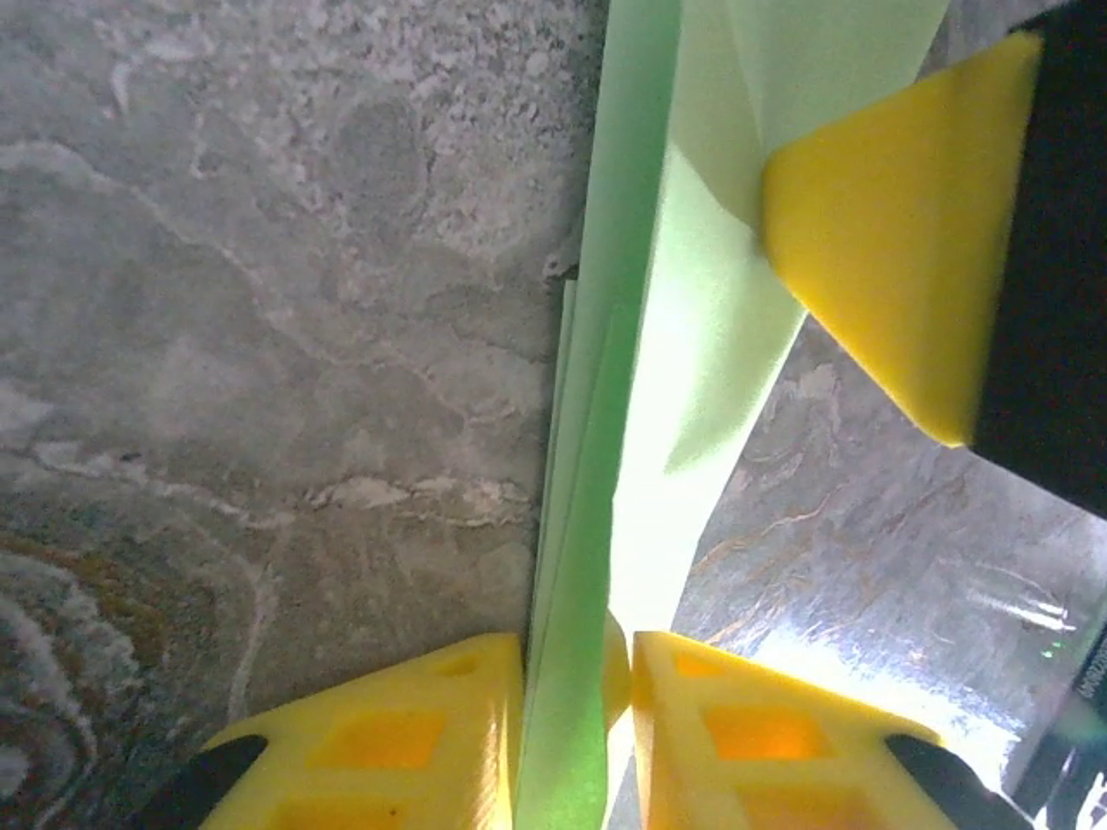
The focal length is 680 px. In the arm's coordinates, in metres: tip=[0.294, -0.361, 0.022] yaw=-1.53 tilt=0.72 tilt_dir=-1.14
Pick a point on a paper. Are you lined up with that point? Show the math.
Paper: at (606, 346)
Where the gripper would land, going straight down: (571, 671)
Error right in the picture ≈ 0.006 m
Error up in the picture ≈ 0.044 m
Picture right, in the arm's axes = (cos(yaw), sin(yaw)) = (cos(-1.53), sin(-1.53)) = (0.041, -0.999)
Picture up, in the arm's axes = (-sin(yaw), cos(yaw)) = (0.999, 0.041)
Move = error right × picture right + error up × picture up = 0.006 × (0.041, -0.999) + 0.044 × (0.999, 0.041) = (0.044, -0.004) m
Target = tip + move = (0.294, -0.361) + (0.044, -0.004) = (0.338, -0.365) m
Distance to move = √(0.044² + (-0.004)²) = 0.044 m
Lined up (within 0.02 m)? 0.044 ≥ 0.02, so no
